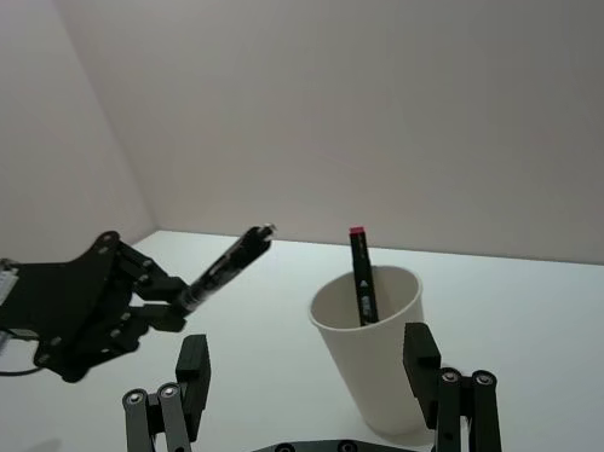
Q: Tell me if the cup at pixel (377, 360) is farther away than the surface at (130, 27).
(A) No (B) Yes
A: A
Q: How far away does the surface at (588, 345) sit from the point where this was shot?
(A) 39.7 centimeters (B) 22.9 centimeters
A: A
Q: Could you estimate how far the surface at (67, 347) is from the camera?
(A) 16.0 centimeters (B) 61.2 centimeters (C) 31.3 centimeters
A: C
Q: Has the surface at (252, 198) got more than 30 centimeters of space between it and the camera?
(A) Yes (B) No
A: A
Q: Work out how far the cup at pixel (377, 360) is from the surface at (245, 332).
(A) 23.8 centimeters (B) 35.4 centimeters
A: A
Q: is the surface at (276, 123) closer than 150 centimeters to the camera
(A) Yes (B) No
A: A
